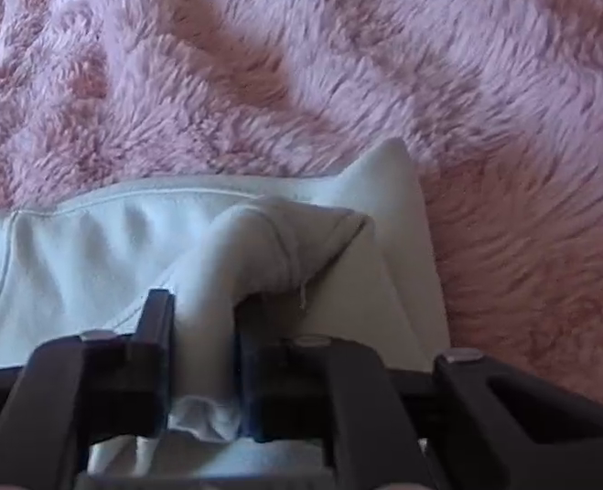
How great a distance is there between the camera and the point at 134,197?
0.836 feet

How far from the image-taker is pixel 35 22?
45.9 cm

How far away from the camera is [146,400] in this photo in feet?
0.31

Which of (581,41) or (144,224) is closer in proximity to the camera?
(581,41)

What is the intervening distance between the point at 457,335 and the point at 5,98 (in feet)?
1.10

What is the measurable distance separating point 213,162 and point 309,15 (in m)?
0.08

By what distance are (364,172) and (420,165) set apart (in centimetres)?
2.4

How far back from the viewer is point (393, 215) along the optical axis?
0.614 feet

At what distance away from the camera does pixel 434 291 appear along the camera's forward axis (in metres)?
0.17

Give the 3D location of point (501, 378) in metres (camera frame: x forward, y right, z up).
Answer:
(0.090, 0.027, -0.019)

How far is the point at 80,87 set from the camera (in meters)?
0.34

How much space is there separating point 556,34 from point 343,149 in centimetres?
8.4

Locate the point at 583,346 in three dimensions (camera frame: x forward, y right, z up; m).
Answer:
(0.157, 0.069, -0.026)

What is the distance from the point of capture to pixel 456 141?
212mm

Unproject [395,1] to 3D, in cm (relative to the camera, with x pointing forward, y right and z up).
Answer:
(27.2, 4.1, 10.0)

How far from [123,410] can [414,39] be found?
0.657 feet

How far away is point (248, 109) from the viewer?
265mm

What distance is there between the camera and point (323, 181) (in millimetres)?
219

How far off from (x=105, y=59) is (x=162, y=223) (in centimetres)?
14.9
